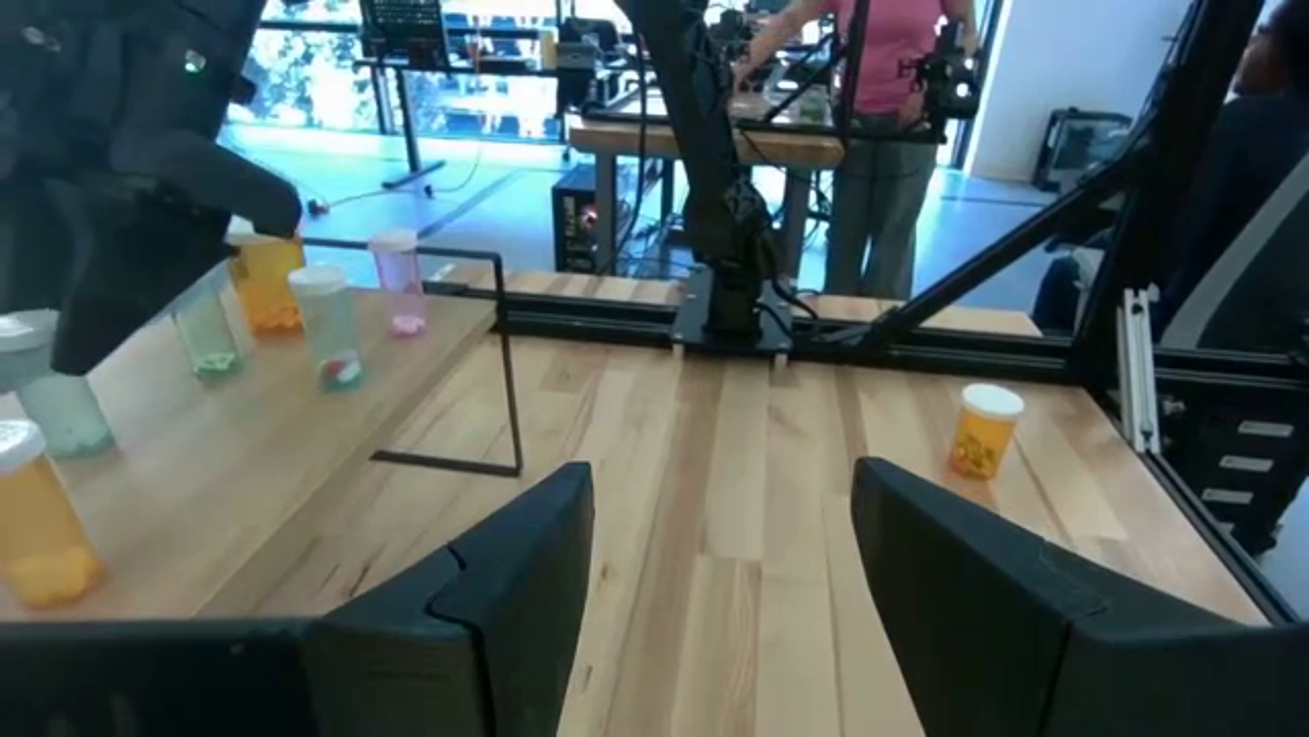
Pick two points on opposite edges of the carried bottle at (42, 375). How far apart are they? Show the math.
Real size: about 6.5 cm
Endpoints: (13, 314), (80, 454)
Apparent size = sqrt((80 - 13)^2 + (454 - 314)^2) = 155 px
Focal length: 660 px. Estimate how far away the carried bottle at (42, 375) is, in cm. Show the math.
Depth = focal length * real size / apparent size = 660 * 6.5 / 155 = 27.7 cm
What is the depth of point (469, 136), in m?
4.42
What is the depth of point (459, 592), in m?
0.06
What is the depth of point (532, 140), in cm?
438.4
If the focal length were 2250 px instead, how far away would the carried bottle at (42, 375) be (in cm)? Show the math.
Depth = focal length * real size / apparent size = 2250 * 6.5 / 155 = 94.4 cm
